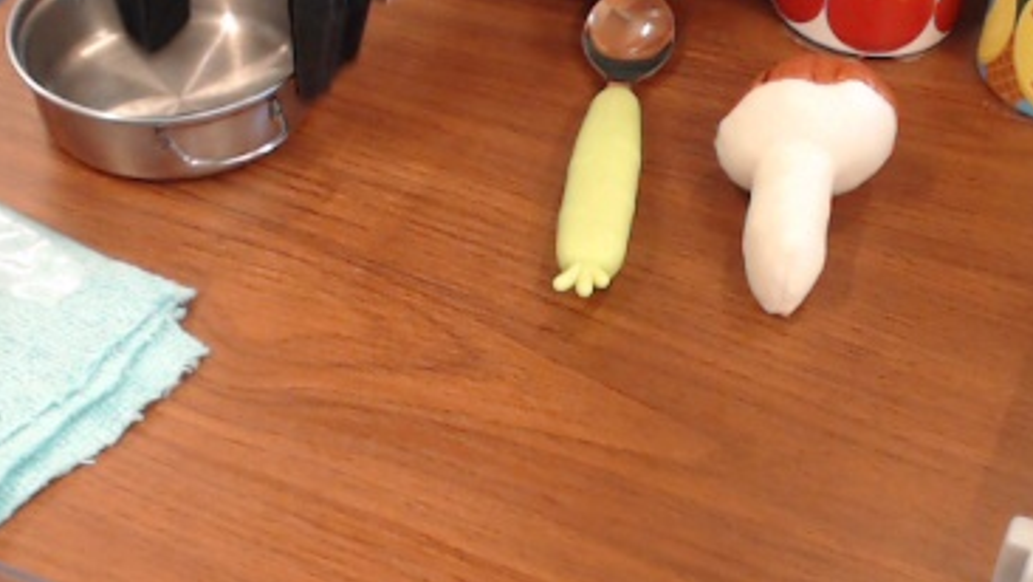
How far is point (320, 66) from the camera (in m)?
0.51
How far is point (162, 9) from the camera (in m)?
0.54
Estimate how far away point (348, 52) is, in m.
0.53
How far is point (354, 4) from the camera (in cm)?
50.9
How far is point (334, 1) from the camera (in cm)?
49.6
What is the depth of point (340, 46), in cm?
53.1
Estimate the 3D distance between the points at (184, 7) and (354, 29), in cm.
6.1
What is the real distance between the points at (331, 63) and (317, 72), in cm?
0.5
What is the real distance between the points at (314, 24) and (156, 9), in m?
0.06
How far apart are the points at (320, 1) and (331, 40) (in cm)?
1.4
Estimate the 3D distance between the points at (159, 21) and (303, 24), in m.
0.06
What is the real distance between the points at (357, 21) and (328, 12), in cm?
2.9
